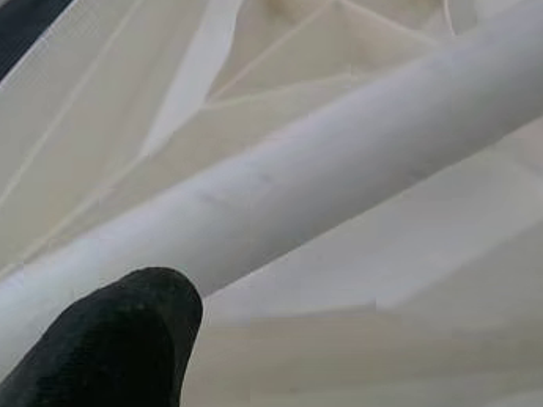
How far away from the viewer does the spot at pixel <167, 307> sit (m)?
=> Somewhere near 0.091 m.
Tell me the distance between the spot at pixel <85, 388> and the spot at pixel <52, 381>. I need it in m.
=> Approximately 0.003 m.
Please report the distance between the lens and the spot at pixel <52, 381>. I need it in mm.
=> It's 71 mm away.
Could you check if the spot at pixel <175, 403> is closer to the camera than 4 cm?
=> Nope
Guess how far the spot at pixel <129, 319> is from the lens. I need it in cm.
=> It's 8.2 cm away.
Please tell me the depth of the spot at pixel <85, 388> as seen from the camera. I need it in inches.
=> That's 2.8 in.
